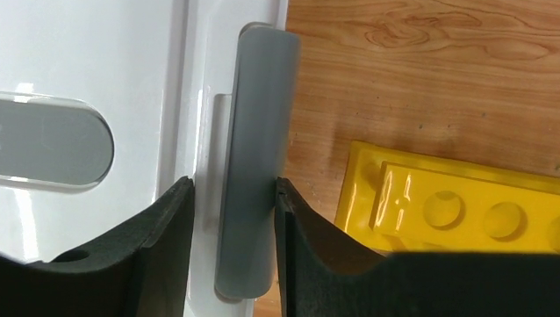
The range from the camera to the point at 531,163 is 295 millimeters.
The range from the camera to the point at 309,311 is 67 millimeters.
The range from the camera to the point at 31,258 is 151 millimeters.
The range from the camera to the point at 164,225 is 95 millimeters.
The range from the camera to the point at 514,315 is 33 millimeters.
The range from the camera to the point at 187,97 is 143 millimeters.
